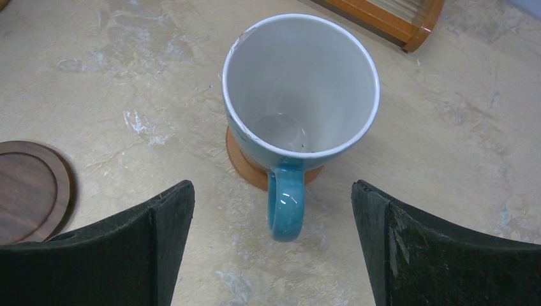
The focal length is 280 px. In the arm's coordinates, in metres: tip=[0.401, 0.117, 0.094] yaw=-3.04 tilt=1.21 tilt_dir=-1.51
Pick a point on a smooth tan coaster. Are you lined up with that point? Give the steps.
Smooth tan coaster: pixel (252, 173)
Where the gripper would land if lowered straight down: (272, 185)
Gap right in the image ≈ -0.009 m
Gap up in the image ≈ 0.026 m
Image right, in the arm's axes = (cos(yaw), sin(yaw)) = (cos(-3.04), sin(-3.04)) = (-0.995, -0.101)
Image up, in the arm's axes = (-sin(yaw), cos(yaw)) = (0.101, -0.995)
Move = gap right × image right + gap up × image up = -0.009 × (-0.995, -0.101) + 0.026 × (0.101, -0.995) = (0.012, -0.025) m
Goal = tip + move = (0.401, 0.117) + (0.012, -0.025) = (0.413, 0.092) m
Length of the move = √(0.012² + (-0.025)²) = 0.028 m
Lined up (within 0.02 m)? 0.028 ≥ 0.02, so no
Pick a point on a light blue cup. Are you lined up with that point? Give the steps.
Light blue cup: pixel (301, 81)
Where the gripper would land if lowered straight down: (272, 185)
Gap right in the image ≈ 0.021 m
Gap up in the image ≈ 0.077 m
Image right, in the arm's axes = (cos(yaw), sin(yaw)) = (cos(-3.04), sin(-3.04)) = (-0.995, -0.101)
Image up, in the arm's axes = (-sin(yaw), cos(yaw)) = (0.101, -0.995)
Move = gap right × image right + gap up × image up = 0.021 × (-0.995, -0.101) + 0.077 × (0.101, -0.995) = (-0.013, -0.079) m
Goal = tip + move = (0.401, 0.117) + (-0.013, -0.079) = (0.388, 0.038) m
Length of the move = √((-0.013)² + (-0.079)²) = 0.080 m
Lined up (within 0.02 m)? 0.080 ≥ 0.02, so no
